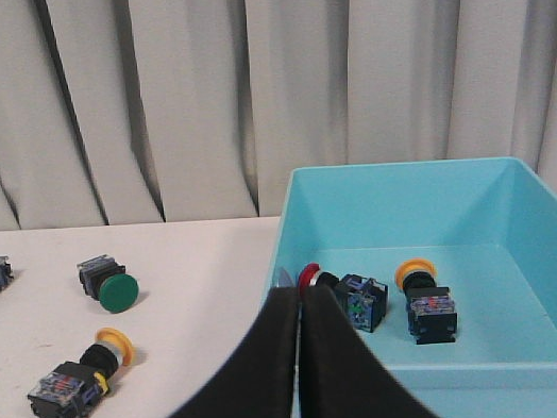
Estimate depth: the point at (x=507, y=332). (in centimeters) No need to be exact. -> 44cm
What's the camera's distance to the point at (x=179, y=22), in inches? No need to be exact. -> 22in
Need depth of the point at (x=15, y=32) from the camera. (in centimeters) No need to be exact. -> 59cm
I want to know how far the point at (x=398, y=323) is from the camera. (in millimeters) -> 464mm
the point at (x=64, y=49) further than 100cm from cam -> nope
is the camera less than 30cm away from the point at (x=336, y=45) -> nope
